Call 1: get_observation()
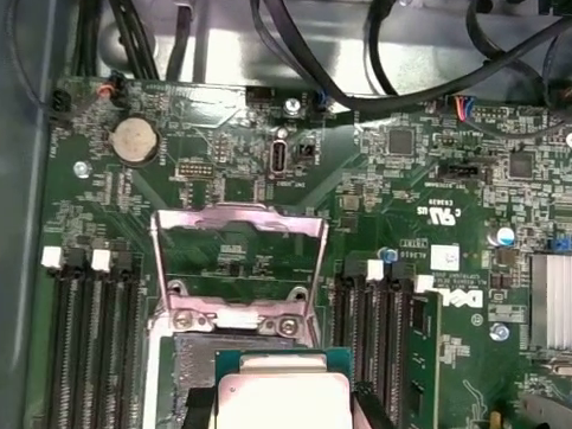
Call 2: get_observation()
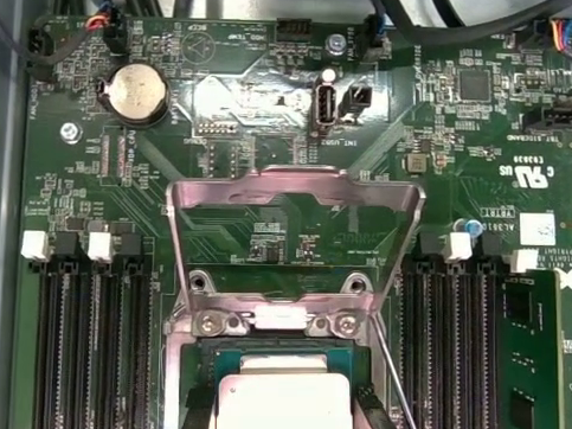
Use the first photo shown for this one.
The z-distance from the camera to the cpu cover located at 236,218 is 6.3 inches.
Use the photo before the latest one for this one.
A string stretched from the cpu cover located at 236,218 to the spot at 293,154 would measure 2.7 inches.
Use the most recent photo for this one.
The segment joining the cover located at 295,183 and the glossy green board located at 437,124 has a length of 2.3 inches.
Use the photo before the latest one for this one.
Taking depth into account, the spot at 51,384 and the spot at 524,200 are 9.1 inches apart.
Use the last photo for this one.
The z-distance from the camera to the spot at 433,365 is 6.5 inches.
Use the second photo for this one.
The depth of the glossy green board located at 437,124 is 6.9 inches.
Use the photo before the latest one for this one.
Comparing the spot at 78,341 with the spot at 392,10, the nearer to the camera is the spot at 78,341.
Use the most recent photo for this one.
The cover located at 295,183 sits 6.5 inches from the camera.
